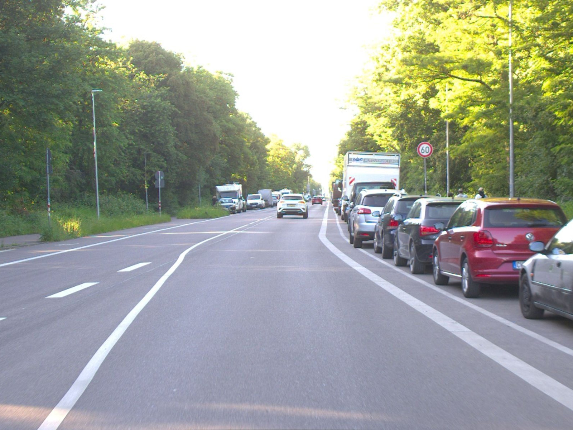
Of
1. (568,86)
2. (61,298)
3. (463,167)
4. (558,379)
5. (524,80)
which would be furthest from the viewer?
(463,167)

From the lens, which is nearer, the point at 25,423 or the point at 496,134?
the point at 25,423

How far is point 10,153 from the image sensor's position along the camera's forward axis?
57215 millimetres

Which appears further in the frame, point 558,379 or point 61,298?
point 61,298

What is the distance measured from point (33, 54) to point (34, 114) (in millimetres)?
10173

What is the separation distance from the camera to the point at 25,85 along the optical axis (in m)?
56.8

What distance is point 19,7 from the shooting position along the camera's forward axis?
5804 cm

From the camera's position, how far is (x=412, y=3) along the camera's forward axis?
74.7 metres

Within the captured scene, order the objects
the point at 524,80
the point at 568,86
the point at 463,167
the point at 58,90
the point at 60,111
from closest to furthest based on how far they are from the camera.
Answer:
1. the point at 568,86
2. the point at 524,80
3. the point at 58,90
4. the point at 60,111
5. the point at 463,167

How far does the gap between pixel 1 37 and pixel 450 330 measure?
45.9 meters

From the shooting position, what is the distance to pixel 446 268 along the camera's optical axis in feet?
66.8

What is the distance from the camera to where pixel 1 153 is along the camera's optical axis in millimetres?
56687

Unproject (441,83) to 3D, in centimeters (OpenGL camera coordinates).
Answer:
(776, 656, -6167)

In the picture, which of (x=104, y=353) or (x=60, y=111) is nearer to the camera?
(x=104, y=353)

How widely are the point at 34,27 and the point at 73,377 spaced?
54.7m

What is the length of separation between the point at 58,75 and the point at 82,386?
2001 inches

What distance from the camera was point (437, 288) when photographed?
19317mm

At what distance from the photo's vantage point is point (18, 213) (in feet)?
184

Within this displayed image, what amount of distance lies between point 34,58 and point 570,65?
2802cm

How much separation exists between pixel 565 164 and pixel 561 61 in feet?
30.8

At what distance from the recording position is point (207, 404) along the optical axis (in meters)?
8.90

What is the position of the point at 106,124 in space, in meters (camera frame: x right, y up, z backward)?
(-11.63, 5.82, -78.94)

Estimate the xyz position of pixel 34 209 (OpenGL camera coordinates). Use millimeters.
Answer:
(-13353, 287, -64870)
